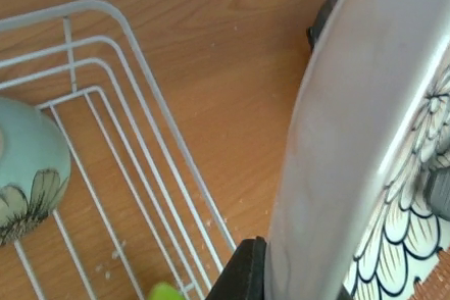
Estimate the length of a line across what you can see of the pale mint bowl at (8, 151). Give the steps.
Real span ≈ 10.2 cm
Opposite edges: (9, 99), (9, 242)
Span in pixels = 242 - 99 = 143 px
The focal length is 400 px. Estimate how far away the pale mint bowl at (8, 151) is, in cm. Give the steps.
Distance = focal length · real span / span in pixels = 400 · 10.2 / 143 = 28.5 cm
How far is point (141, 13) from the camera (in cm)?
39.7
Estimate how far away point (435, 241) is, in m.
0.187
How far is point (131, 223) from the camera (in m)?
0.341
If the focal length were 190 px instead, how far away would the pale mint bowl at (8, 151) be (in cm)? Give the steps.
Distance = focal length · real span / span in pixels = 190 · 10.2 / 143 = 13.6 cm
